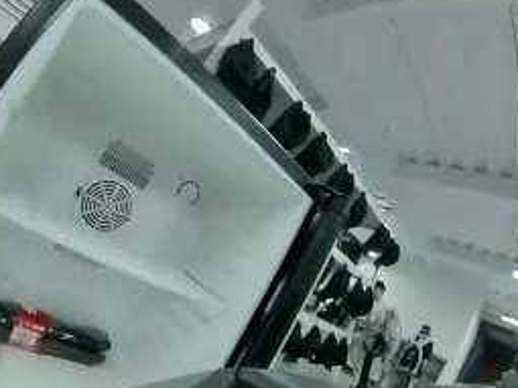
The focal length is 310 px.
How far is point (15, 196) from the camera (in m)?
0.369
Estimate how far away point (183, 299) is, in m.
0.493
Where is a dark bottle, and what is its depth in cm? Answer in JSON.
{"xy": [29, 332], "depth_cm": 36.9}
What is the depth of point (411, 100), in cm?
210.0
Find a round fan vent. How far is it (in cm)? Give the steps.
Pixel: (102, 206)
Opposite edges: (97, 180), (114, 230)
Apparent size = √((114 − 97)² + (230 − 180)²) = 53 px
Real size ≈ 8.2 cm
Distance = focal length × real size ÷ apparent size = 310 × 8.2 ÷ 53 = 48.0 cm
